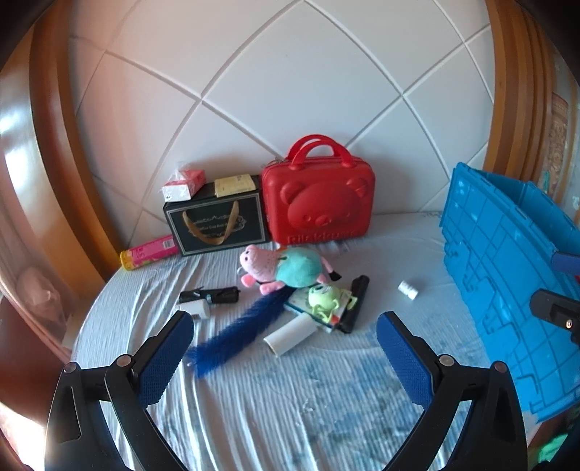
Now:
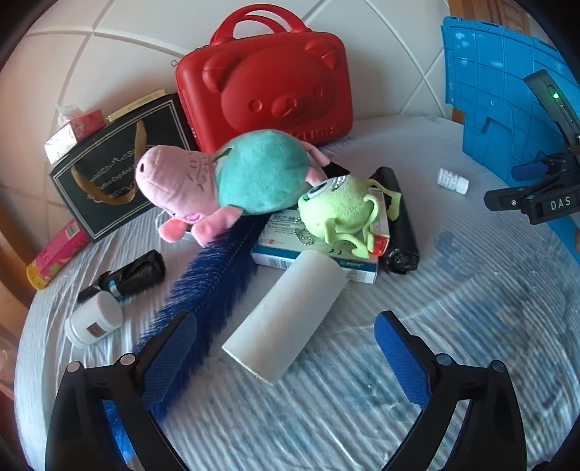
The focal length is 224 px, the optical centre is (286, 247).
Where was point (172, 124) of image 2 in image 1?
[255, 207]
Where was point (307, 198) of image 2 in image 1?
[313, 291]
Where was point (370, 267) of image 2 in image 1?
[329, 326]
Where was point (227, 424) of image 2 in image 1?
[253, 369]
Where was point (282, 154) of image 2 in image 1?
[308, 268]
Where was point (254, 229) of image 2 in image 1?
[287, 292]
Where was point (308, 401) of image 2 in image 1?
[287, 368]
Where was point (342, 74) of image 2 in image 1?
[367, 200]
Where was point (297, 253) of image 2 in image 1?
[302, 311]
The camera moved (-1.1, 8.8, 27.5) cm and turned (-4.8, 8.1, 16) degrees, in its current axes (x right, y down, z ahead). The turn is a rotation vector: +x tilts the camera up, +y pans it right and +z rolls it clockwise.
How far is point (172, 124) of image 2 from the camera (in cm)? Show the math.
Match in image 1: (255, 207)
Lens distortion: too large to triangulate
Depth by eye ~ 29.2 cm
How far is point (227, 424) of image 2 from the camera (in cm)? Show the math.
Match in image 1: (253, 369)
Lens distortion: too large to triangulate
Depth by eye ~ 12.8 cm
